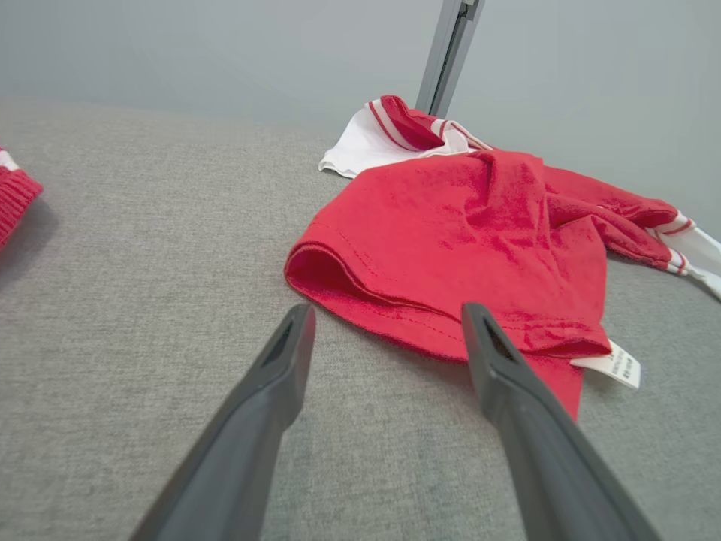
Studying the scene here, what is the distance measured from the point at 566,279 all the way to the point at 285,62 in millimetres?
500

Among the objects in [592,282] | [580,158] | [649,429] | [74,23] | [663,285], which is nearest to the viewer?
[649,429]

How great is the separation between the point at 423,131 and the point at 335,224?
0.559 ft

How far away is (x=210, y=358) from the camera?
152 millimetres

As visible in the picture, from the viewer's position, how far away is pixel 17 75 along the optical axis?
19.11 inches

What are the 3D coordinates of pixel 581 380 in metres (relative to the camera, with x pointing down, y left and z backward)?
(0.053, -0.106, -0.170)

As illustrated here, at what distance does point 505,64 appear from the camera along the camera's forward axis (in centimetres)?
59.2

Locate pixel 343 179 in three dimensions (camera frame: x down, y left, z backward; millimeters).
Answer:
(-67, 13, -274)

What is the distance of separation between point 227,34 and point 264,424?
570 millimetres

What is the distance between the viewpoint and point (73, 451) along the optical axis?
12.2cm

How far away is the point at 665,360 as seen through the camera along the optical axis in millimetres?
199

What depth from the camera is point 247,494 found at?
0.065 meters

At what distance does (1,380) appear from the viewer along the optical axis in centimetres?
13.3

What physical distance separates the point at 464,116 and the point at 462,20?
152 millimetres

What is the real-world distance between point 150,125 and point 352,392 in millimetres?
274

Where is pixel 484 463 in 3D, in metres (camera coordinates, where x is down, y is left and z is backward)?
(0.074, -0.047, -0.139)

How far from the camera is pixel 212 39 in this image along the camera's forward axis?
0.499m

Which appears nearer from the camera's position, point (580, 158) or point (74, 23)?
point (74, 23)

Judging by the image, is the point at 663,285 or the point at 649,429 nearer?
the point at 649,429

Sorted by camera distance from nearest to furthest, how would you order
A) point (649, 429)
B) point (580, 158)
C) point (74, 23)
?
point (649, 429) < point (74, 23) < point (580, 158)

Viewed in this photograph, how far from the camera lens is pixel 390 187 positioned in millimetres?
215

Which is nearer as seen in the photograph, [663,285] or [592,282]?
[592,282]

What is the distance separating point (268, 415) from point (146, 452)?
0.078 m
